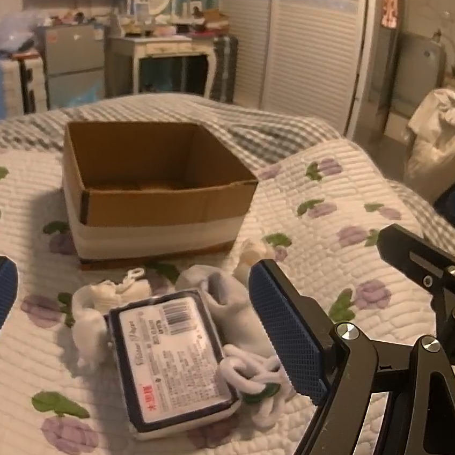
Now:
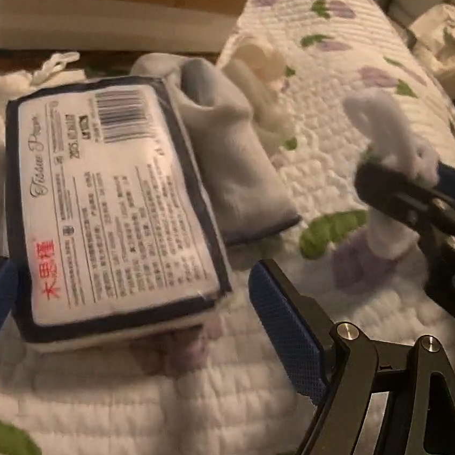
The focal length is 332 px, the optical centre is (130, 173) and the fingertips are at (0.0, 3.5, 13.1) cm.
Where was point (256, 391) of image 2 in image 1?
[260, 451]
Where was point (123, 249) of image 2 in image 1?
[184, 385]
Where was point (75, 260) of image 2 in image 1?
[163, 393]
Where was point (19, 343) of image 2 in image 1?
[124, 437]
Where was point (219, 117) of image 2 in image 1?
[231, 310]
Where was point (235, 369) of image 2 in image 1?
[247, 441]
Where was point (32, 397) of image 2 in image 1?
out of view
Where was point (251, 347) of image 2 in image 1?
[255, 430]
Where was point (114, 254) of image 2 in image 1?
[180, 388]
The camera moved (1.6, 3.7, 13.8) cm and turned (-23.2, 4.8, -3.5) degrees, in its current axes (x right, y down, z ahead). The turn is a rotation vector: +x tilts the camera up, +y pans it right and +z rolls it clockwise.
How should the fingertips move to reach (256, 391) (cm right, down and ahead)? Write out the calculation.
Match in image 1: (260, 451)
Lens distortion: too large to triangulate
Estimated depth ≈ 11.9 cm
Right of the camera ≈ 5.8 cm
Down from the camera ≈ 9.9 cm
From the fingertips = (right, down, depth) - fingertips = (5.8, 9.9, 11.9) - (0.0, 3.5, 13.1) = (5.8, 6.4, -1.2) cm
Between the fingers? no
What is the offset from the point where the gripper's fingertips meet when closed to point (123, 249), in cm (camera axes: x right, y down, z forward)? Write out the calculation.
Match in image 1: (184, 385)
Lens distortion: too large to triangulate
Estimated depth ≈ 11.4 cm
Right of the camera = (x - centre x) · depth / focal length = (123 - 130) · 11.4 / 332 = -0.2 cm
Down from the camera = (y - centre y) · depth / focal length = (249 - 173) · 11.4 / 332 = 2.6 cm
From the fingertips = (right, down, depth) - fingertips = (-0.2, 2.6, 11.4) - (0.0, 3.5, 13.1) = (-0.2, -0.9, -1.7) cm
Between the fingers? maybe
